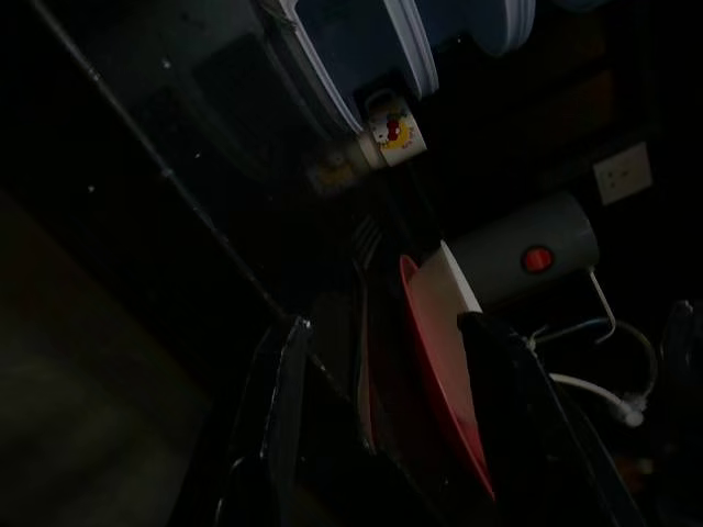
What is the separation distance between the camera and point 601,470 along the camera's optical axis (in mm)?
65

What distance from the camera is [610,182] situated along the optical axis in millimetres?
765

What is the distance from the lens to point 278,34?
41.1 cm

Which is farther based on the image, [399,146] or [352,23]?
[399,146]

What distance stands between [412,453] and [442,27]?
0.504m

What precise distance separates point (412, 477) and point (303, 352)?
0.443 ft

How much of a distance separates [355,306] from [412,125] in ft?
1.373

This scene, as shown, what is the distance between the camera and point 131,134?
121 millimetres

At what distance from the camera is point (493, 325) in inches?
3.83

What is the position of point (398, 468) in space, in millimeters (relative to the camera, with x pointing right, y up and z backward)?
(19, -90, -193)

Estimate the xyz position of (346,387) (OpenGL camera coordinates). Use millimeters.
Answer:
(-3, -50, -176)

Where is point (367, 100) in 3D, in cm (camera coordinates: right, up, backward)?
(1.7, 23.1, -63.8)

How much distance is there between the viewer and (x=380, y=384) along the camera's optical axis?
0.218 m

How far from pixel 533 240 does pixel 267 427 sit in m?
0.636

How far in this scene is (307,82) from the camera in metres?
0.430

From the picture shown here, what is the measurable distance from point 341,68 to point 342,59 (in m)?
0.011

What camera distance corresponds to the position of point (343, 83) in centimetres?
54.2

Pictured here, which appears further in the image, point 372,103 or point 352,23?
point 372,103

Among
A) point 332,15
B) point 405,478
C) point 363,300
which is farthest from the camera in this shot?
point 332,15

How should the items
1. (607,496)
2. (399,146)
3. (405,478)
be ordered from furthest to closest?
(399,146) → (405,478) → (607,496)

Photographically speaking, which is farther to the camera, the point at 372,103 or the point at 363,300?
the point at 372,103

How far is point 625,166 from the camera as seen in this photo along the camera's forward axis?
75.1 centimetres

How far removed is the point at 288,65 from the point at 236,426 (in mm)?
382
